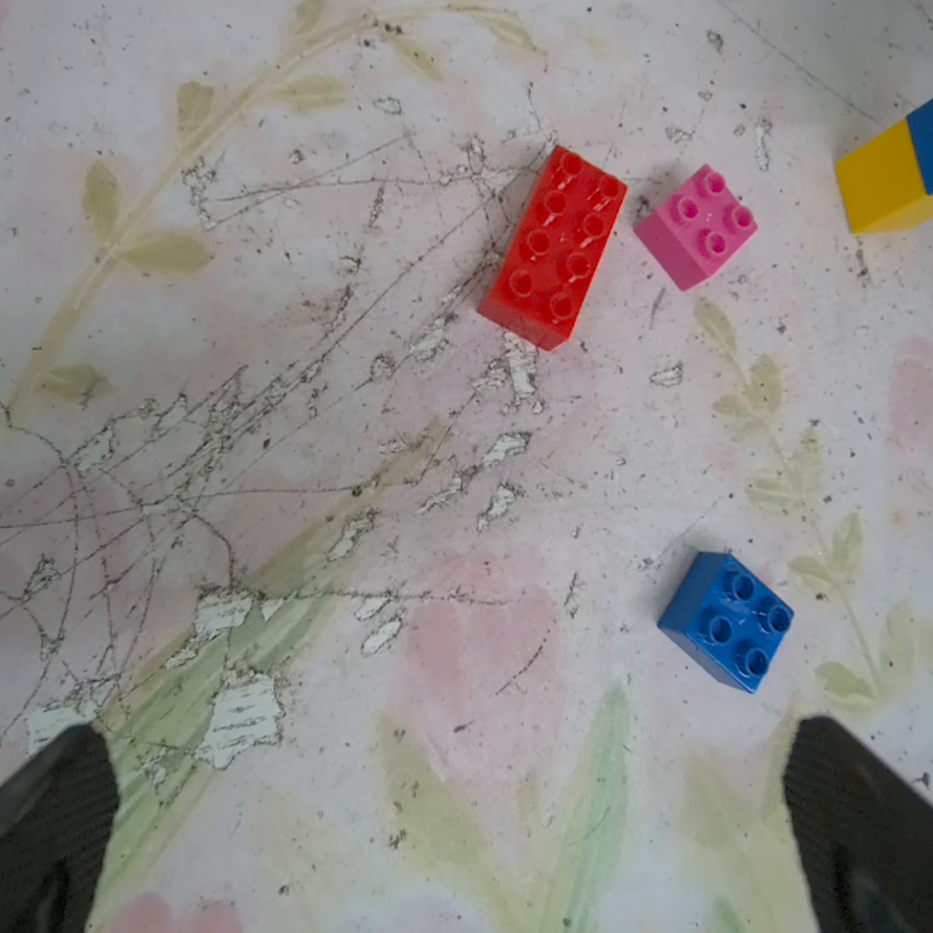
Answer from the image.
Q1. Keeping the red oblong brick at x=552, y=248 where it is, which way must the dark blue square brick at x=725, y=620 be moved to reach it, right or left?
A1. Left

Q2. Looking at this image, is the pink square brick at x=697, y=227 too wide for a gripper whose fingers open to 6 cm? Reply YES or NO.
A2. NO

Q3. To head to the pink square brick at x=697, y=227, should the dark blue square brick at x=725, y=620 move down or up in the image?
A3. Up

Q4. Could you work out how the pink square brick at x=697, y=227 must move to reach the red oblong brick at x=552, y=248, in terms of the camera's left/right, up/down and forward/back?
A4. 5.8 cm left, 1.1 cm down, 2.0 cm back

